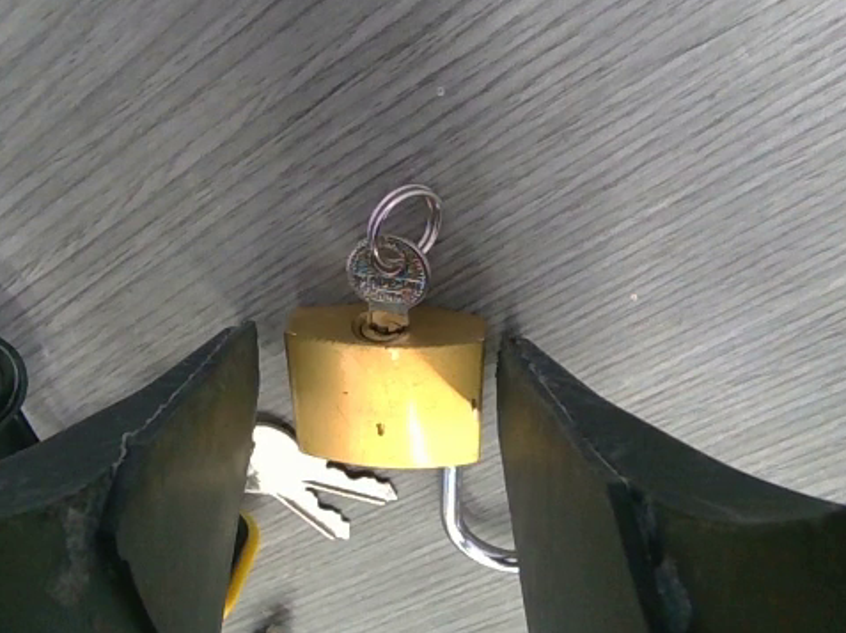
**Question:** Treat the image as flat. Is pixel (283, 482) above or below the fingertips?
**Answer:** below

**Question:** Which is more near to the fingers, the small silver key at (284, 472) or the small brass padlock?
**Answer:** the small brass padlock

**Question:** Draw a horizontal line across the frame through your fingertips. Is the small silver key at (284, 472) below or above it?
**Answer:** below

